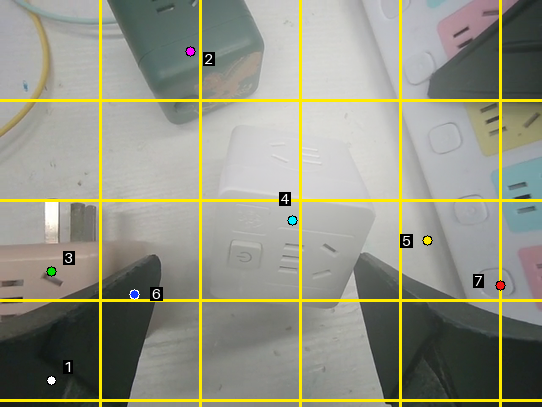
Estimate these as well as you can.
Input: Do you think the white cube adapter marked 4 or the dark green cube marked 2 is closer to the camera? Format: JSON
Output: {"value": "white cube adapter"}
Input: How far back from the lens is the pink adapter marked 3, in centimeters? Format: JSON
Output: {"value_cm": 12.5}
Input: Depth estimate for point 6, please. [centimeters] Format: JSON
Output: {"value_cm": 11.9}
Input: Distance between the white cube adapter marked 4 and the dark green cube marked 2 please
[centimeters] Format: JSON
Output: {"value_cm": 8.6}
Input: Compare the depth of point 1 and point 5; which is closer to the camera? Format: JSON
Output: {"value": "point 1"}
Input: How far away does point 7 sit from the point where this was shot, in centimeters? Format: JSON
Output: {"value_cm": 17.7}
